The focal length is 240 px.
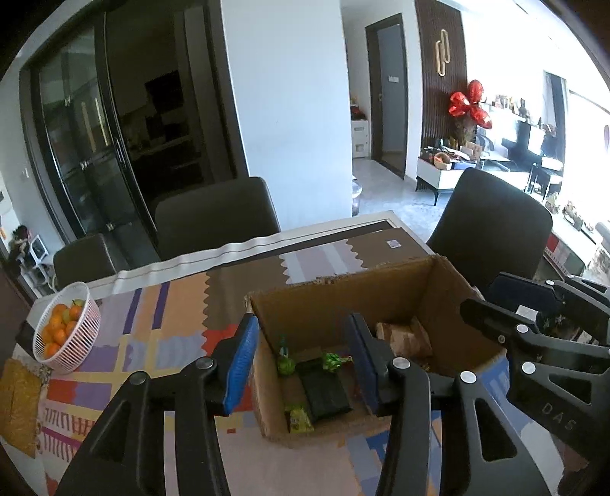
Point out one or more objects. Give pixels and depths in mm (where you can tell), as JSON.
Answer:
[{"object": "dark packet", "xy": [326, 389], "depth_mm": 270}, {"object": "small green snack", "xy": [299, 418], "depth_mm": 244}, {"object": "table", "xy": [375, 250], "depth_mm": 500}, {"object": "open cardboard box", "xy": [439, 279], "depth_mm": 256}, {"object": "yellow-brown mat", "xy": [17, 405]}, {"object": "green wrapped candy", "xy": [332, 361], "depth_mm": 290}]

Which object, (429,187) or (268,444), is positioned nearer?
(268,444)

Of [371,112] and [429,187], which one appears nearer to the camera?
[429,187]

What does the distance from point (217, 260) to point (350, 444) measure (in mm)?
467

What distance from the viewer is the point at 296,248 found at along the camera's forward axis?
53.8 cm

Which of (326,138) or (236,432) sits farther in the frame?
(326,138)

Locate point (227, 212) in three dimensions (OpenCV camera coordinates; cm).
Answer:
(-21.7, -13.6, 64.3)

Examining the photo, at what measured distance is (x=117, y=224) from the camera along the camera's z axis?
1.28 metres

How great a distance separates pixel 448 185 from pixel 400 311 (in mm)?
2197

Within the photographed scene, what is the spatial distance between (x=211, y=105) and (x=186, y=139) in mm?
1924

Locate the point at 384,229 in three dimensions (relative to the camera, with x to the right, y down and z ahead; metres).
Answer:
(0.205, -0.076, 0.559)

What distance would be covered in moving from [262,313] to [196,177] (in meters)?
3.01

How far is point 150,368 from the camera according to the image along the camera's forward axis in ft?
1.04

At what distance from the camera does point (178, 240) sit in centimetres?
63.1

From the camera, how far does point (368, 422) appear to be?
0.450ft

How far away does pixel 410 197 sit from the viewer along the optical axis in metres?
2.23

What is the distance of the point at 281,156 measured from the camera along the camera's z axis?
1.18 meters

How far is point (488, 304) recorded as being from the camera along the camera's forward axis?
0.328ft
